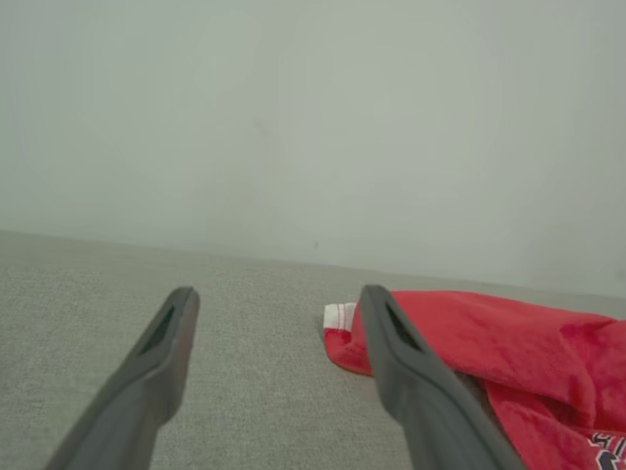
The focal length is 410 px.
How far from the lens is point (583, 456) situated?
0.21 m

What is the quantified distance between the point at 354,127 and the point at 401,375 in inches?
22.77

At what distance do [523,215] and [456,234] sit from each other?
137mm

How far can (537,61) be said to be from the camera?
666mm

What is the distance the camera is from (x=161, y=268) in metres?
0.33

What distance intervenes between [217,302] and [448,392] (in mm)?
243

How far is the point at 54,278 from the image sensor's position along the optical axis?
27.2 cm

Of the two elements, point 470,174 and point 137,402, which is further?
point 470,174

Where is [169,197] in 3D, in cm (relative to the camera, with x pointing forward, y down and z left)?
(58.3, -5.4, 21.1)

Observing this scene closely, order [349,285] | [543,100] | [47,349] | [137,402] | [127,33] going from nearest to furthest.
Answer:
1. [137,402]
2. [47,349]
3. [349,285]
4. [127,33]
5. [543,100]

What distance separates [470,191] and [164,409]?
0.74 m

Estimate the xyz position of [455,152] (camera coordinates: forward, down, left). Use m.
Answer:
(0.697, -0.133, -0.231)

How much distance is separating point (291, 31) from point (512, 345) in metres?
0.46

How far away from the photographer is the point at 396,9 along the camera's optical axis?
1.858ft

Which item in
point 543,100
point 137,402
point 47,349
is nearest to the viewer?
point 137,402

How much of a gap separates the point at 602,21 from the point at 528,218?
0.34 metres

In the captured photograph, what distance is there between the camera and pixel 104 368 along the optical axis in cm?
20.9

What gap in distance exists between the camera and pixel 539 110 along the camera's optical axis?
709 mm

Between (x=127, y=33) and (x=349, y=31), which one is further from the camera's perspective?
(x=349, y=31)

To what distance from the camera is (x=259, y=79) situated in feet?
1.80

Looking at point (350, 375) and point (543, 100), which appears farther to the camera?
point (543, 100)

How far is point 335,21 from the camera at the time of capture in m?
0.55

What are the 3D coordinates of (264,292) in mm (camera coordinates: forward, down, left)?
(329, 47, 40)
